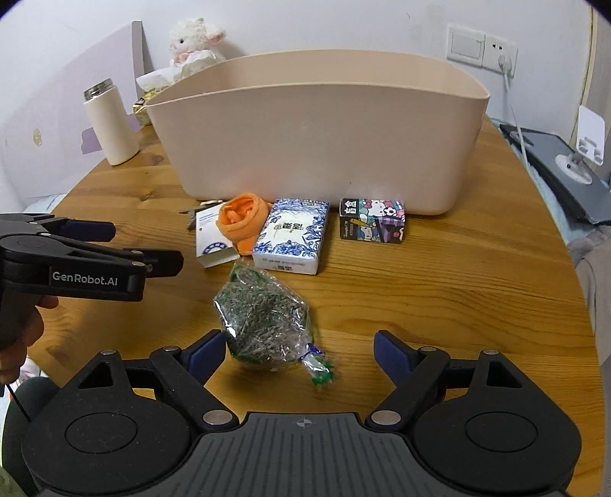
Q: Could you check which is nearer to the camera, the spot at pixel (x=252, y=169) or the spot at pixel (x=60, y=241)?
A: The spot at pixel (x=60, y=241)
Q: Which one is closer to the lens, the spot at pixel (x=225, y=397) or the spot at pixel (x=155, y=230), in this image?
A: The spot at pixel (x=225, y=397)
Q: please estimate depth for the spot at pixel (x=295, y=128)
Round it.
A: 7 inches
Q: Please compute the straight-line distance between the spot at pixel (x=295, y=128) and the spot at pixel (x=60, y=241). Round it.
A: 7 inches
Q: depth from camera for the spot at pixel (x=356, y=67)
Round it.
A: 12 inches
Q: What distance is the spot at pixel (x=267, y=77) from the camera at? Round it.
A: 13 inches
